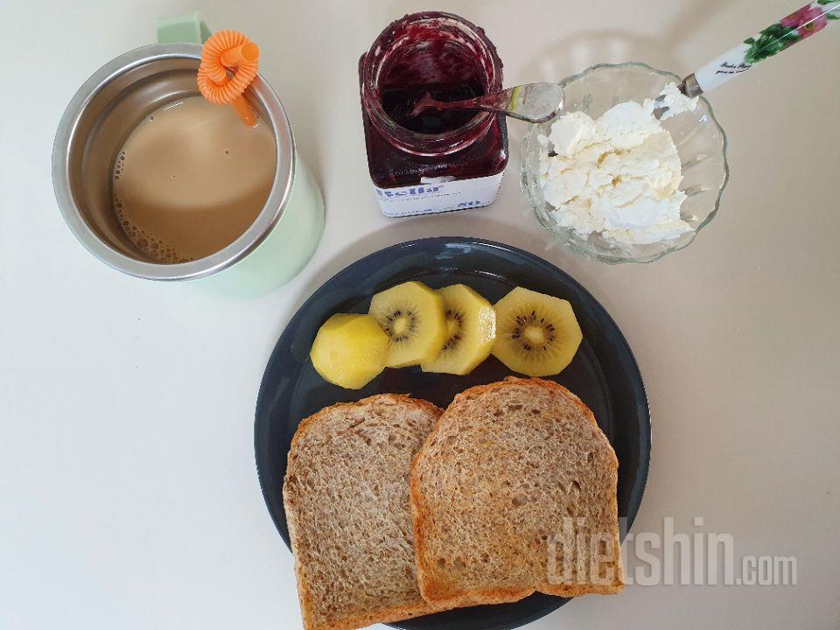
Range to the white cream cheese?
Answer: 0.41 meters
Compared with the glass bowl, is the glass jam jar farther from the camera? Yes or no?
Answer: no
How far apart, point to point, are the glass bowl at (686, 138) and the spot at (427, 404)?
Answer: 0.19 meters
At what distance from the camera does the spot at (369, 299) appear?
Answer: 0.47 meters
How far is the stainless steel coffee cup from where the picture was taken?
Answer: 0.41 meters
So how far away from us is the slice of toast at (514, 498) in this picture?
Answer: 0.45 meters
